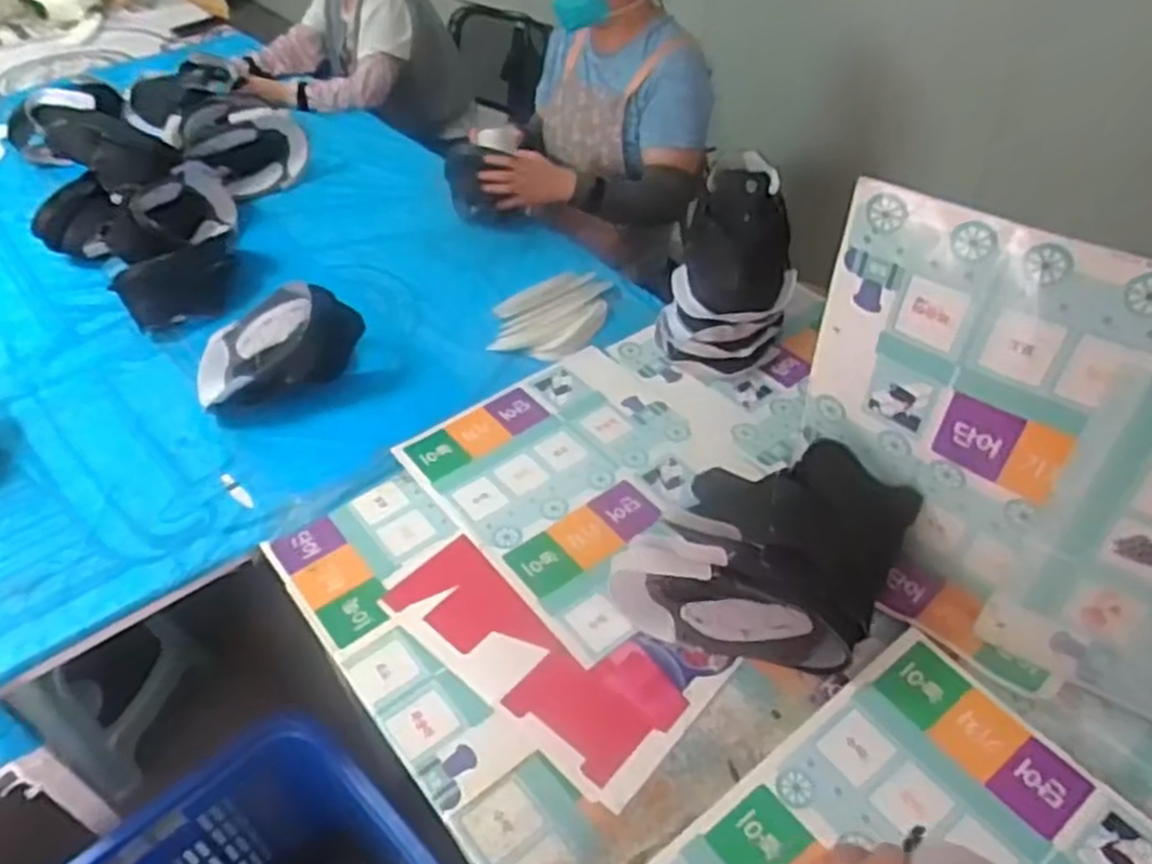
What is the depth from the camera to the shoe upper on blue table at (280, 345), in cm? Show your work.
Edges: (198, 366), (364, 324)
True size across the view ≈ 27.7 cm
Size in pixels = √((364 − 198)² + (366 − 324)²) = 171 px
Focal length ≈ 840 px
Distance = focal length × true size ÷ size in pixels = 840 × 27.7 ÷ 171 = 136.1 cm
